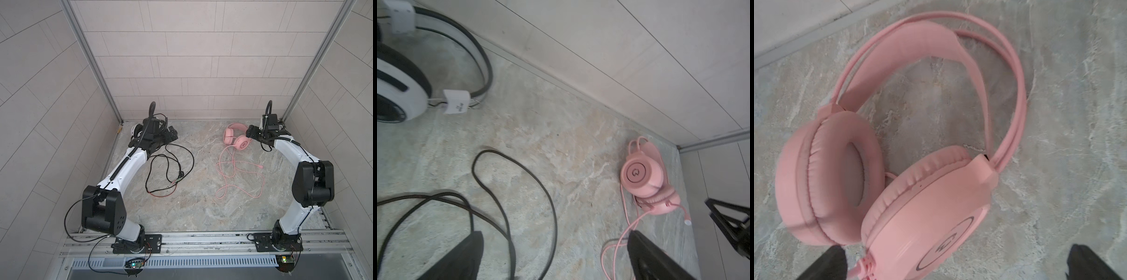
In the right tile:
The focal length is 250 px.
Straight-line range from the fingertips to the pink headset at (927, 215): six centimetres.
